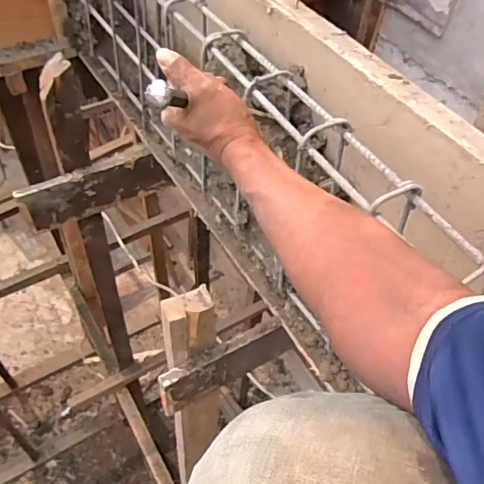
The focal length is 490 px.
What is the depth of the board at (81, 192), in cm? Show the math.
Edge pixels: (23, 214), (158, 163)
True size ≈ 34.9 cm
Apparent size = √((158 - 23)² + (214 - 163)²) = 144 px
Distance = focal length × true size / apparent size = 490 × 34.9 / 144 = 118.8 cm
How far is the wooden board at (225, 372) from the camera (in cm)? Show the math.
Edge pixels: (161, 398), (284, 330)
True size ≈ 26.5 cm
Apparent size = √((284 - 161)² + (398 - 330)²) = 141 px
Distance = focal length × true size / apparent size = 490 × 26.5 / 141 = 92.1 cm
